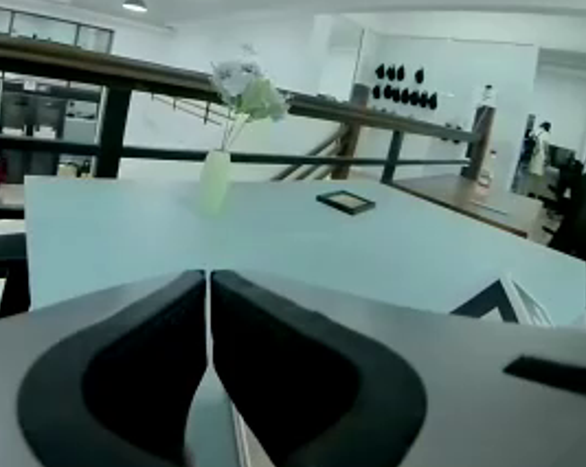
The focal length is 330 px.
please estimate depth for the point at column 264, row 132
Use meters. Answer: Approximately 4.085 m
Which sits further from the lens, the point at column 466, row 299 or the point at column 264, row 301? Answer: The point at column 466, row 299
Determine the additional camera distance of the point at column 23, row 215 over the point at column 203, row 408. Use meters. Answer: Approximately 0.329 m
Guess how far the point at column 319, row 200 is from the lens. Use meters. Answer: Approximately 0.896 m
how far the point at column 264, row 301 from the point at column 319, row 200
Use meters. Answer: Approximately 0.811 m
